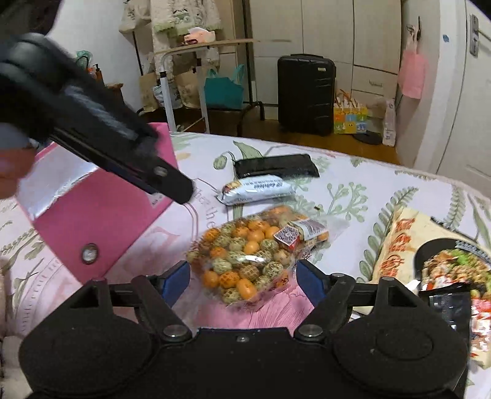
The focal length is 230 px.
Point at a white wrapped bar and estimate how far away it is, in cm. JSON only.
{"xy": [258, 189], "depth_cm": 27.8}
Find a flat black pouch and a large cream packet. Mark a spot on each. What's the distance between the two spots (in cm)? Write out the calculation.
Flat black pouch: at (276, 166), depth ≈ 33.4 cm
Large cream packet: at (430, 255), depth ≈ 15.6 cm
Gap across the image ≈ 16.4 cm
Depth gap = 33.4 - 15.6 = 17.8 cm
Straight-line distance = √(gap across the image² + depth gap²) = √(16.4² + 17.8²) = 24.2 cm
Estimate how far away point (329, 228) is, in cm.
25.1
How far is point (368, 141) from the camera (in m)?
1.342
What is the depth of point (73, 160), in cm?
38.6
